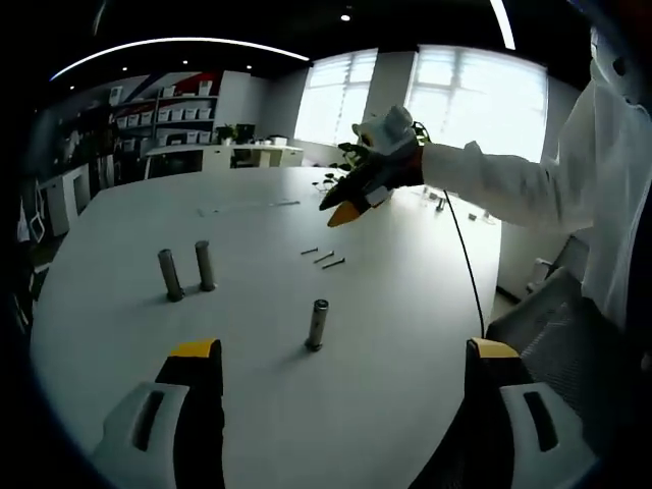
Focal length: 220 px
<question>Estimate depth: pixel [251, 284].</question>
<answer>The camera is 277 mm from pixel [251, 284].</answer>
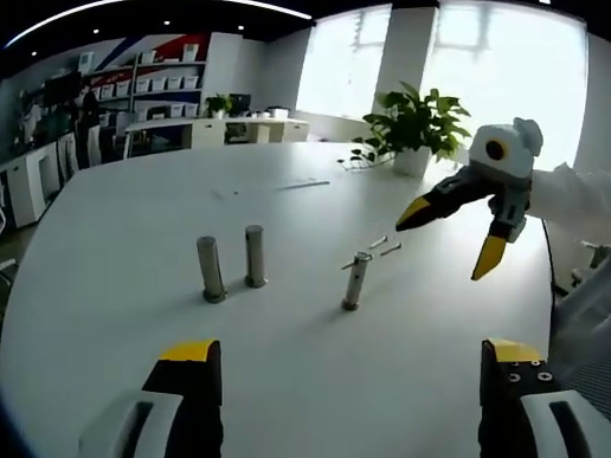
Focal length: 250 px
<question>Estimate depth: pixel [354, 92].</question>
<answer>The camera is 3112 mm from pixel [354, 92].</answer>
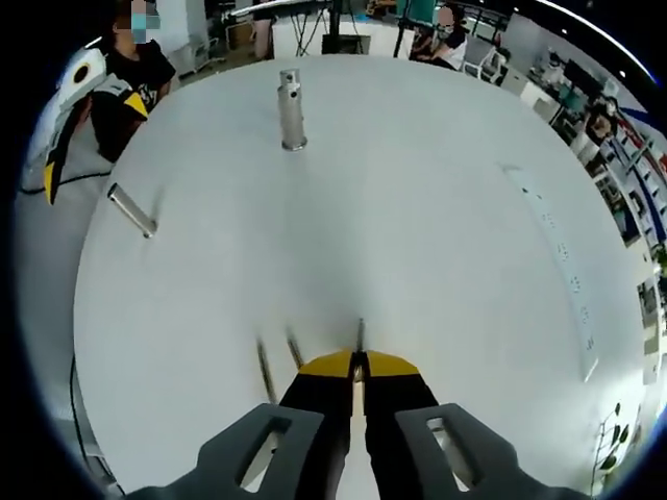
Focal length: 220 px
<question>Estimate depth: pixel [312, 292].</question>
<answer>The camera is 137 mm from pixel [312, 292].</answer>
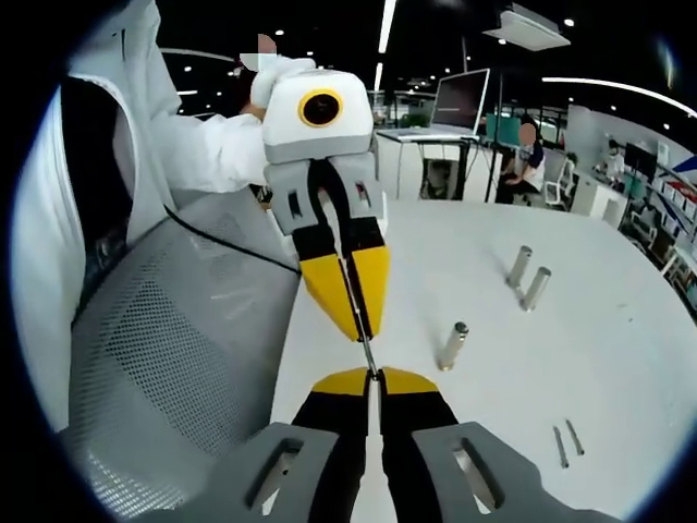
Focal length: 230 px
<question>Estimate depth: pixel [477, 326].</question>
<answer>The camera is 246 mm from pixel [477, 326].</answer>
